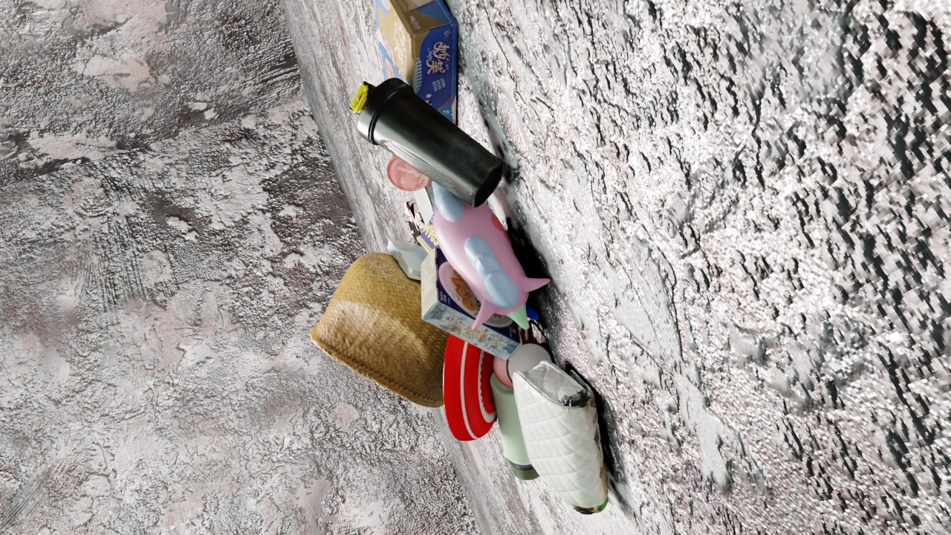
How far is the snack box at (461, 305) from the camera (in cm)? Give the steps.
Edge pixels: (421, 264), (512, 353)
True size across the line of sight ≈ 18.6 cm
Size in pixels = √((512 − 421)² + (353 − 264)²) = 127 px
Focal length ≈ 680 px
Depth = focal length × true size / size in pixels = 680 × 18.6 / 127 = 99.6 cm
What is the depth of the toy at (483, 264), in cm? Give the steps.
Edge pixels: (432, 181), (488, 319)
True size across the line of sight ≈ 20.5 cm
Size in pixels = √((488 − 432)² + (319 − 181)²) = 149 px
Depth = focal length × true size / size in pixels = 680 × 20.5 / 149 = 93.6 cm
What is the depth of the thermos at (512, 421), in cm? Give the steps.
Edge pixels: (493, 374), (525, 480)
True size across the line of sight ≈ 19.2 cm
Size in pixels = √((525 − 493)² + (480 − 374)²) = 111 px
Depth = focal length × true size / size in pixels = 680 × 19.2 / 111 = 117.6 cm
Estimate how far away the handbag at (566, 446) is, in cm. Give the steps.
Edge pixels: (547, 362), (576, 510)
True size across the line of sight ≈ 20.8 cm
Size in pixels = √((576 − 547)² + (510 − 362)²) = 151 px
Depth = focal length × true size / size in pixels = 680 × 20.8 / 151 = 93.7 cm
